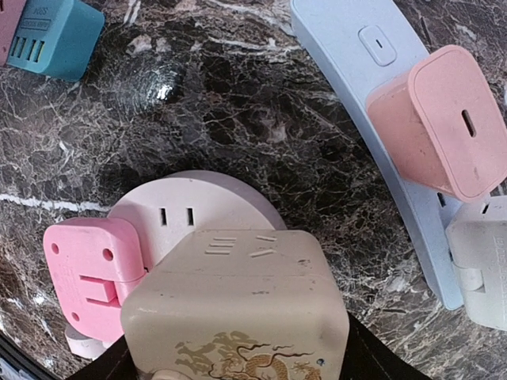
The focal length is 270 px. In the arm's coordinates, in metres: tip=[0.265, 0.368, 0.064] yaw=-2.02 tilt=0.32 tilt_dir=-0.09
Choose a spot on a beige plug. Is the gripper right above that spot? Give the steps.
Beige plug: at (240, 305)
Where the gripper would land: (258, 272)
Gap right in the image ≈ 0.003 m
Gap up in the image ≈ 0.034 m (as if seen from straight overhead; perspective puts the point's pixel below the landing spot)
Image right, in the arm's axes = (cos(yaw), sin(yaw)) = (cos(-2.02), sin(-2.02)) = (-0.434, -0.901)
Image up, in the arm's axes = (-sin(yaw), cos(yaw)) = (0.901, -0.434)
Move = gap right * image right + gap up * image up = 0.003 * (-0.434, -0.901) + 0.034 * (0.901, -0.434) = (0.029, -0.017) m
Target = tip + move = (0.265, 0.368) + (0.029, -0.017) = (0.294, 0.351) m
Distance to move = sqrt(0.029^2 + (-0.017)^2) = 0.034 m
Lined up (within 0.02 m)? 0.034 >= 0.02, so no
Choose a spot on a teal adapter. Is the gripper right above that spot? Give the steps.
Teal adapter: at (57, 33)
Where the gripper would land: (258, 272)
Gap right in the image ≈ -0.104 m
Gap up in the image ≈ 0.135 m
Image right, in the arm's axes = (cos(yaw), sin(yaw)) = (cos(-2.02), sin(-2.02)) = (-0.434, -0.901)
Image up, in the arm's axes = (-sin(yaw), cos(yaw)) = (0.901, -0.434)
Move = gap right * image right + gap up * image up = -0.104 * (-0.434, -0.901) + 0.135 * (0.901, -0.434) = (0.167, 0.035) m
Target = tip + move = (0.265, 0.368) + (0.167, 0.035) = (0.432, 0.403) m
Distance to move = sqrt(0.167^2 + 0.035^2) = 0.171 m
Lined up (within 0.02 m)? 0.171 >= 0.02, so no
